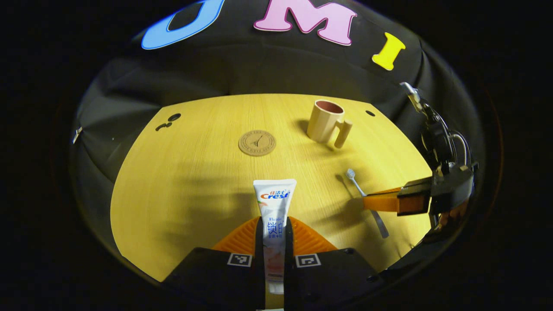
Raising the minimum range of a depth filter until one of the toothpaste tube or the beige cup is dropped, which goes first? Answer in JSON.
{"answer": "the toothpaste tube"}
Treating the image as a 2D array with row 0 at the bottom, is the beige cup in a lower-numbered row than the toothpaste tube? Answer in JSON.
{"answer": "no"}
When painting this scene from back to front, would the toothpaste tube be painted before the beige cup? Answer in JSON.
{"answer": "no"}
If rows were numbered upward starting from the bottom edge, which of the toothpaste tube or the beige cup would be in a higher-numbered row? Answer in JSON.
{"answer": "the beige cup"}
